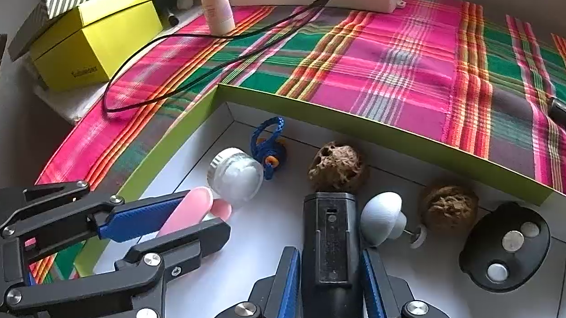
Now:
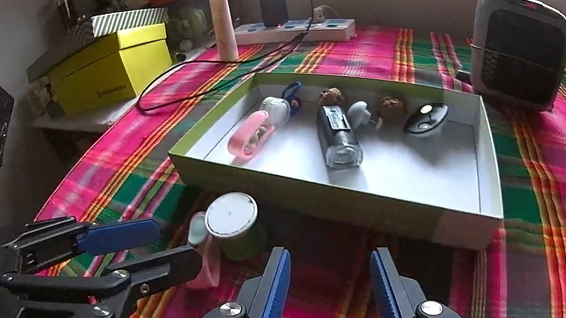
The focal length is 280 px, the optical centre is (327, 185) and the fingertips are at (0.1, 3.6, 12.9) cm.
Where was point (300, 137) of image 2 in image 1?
[274, 237]
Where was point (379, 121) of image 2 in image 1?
[421, 233]
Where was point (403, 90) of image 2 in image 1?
[472, 169]
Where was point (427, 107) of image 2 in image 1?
[514, 235]
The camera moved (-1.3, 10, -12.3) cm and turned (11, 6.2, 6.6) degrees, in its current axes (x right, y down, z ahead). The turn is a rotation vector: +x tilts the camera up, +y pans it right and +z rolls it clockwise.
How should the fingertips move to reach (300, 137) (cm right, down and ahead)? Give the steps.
Same point in image 1: (274, 237)
Lens distortion: small
Without the rotation = (274, 237) rotated by (-11, -6.2, -6.6) degrees = (248, 306)
Shift in y = 306 - 137 = 169 px
Pixels from centre = 306 - 185 = 121 px
Depth = (focal length * move down - pixels from centre * move ahead) / shift = (280 * 10 - 121 * (-12.3)) / 169 = (2800 - (-1488.3)) / 169 = 4288.3 / 169 = 25.4 cm
Right of the camera = (x - centre x) * depth / focal length = (300 - 327) * 25.4 / 280 = -2.4 cm
Down from the camera = (y - centre y) * depth / focal length = (137 - 185) * 25.4 / 280 = -4.4 cm
Offset = (right, down, depth) - fingertips = (-2.4, -4.4, 25.4) - (0.1, 3.6, 12.9) = (-2.5, -8.0, 12.5) cm
Between the fingers? no
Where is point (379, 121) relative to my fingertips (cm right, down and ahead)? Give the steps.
Same point in image 1: (421, 233)
Lens distortion: small
Without the rotation = (421, 233) rotated by (-11, -6.2, -6.6) degrees = (400, 278)
Shift in y = 278 - 121 = 157 px
Pixels from centre = 278 - 185 = 93 px
Depth = (focal length * move down - pixels from centre * move ahead) / shift = (280 * 10 - 93 * (-12.3)) / 157 = (2800 - (-1143.9)) / 157 = 3943.9 / 157 = 25.1 cm
Right of the camera ~ 4.8 cm
Down from the camera ~ -6.0 cm
Offset = (right, down, depth) - fingertips = (4.8, -6.0, 25.1) - (0.1, 3.6, 12.9) = (4.7, -9.6, 12.2) cm
Between the fingers? no
